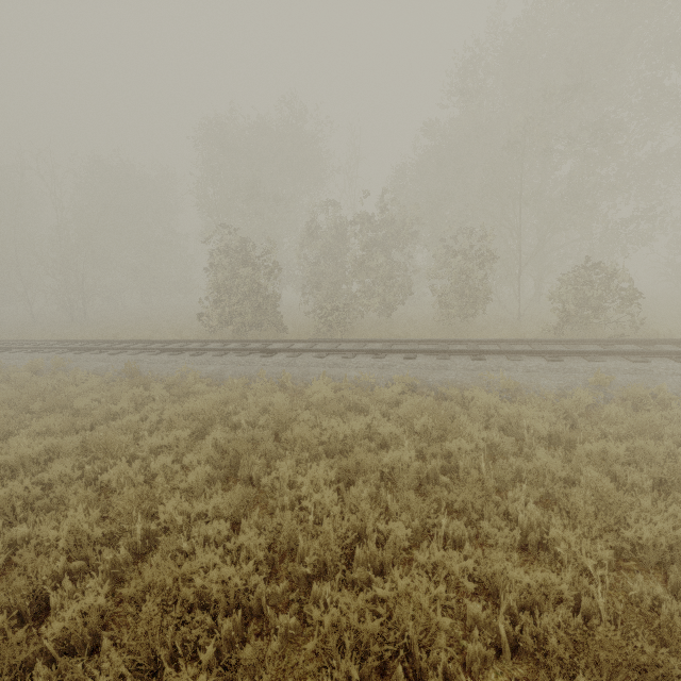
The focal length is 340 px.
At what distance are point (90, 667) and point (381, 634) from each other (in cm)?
263

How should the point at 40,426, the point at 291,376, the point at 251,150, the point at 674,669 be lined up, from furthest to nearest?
the point at 251,150 > the point at 291,376 > the point at 40,426 > the point at 674,669

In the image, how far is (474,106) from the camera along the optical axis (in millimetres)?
17969

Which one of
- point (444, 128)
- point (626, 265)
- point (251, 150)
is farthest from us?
point (626, 265)

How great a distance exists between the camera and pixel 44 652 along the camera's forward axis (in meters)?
3.16

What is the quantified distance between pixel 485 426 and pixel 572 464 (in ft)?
6.40

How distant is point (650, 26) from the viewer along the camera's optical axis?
16297 millimetres

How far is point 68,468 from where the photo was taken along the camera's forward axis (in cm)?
575

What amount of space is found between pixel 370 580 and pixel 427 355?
778 cm

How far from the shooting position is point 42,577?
150 inches

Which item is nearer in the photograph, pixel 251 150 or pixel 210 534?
pixel 210 534

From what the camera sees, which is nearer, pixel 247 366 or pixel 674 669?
pixel 674 669

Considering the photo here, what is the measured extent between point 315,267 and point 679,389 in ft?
53.3

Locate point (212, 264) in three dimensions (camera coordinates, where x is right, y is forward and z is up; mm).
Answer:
(-6896, 18312, 4092)

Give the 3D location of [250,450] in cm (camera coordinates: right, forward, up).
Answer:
(-156, 593, -192)

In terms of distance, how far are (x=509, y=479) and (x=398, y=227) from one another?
15.4m

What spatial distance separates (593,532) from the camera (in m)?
3.55

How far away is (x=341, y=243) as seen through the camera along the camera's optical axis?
65.2ft

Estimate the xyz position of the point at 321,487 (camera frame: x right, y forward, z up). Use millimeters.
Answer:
(-275, 5035, -2179)

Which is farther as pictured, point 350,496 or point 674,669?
point 350,496

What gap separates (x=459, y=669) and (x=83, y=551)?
4.52m

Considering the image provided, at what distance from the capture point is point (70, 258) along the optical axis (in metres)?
29.0
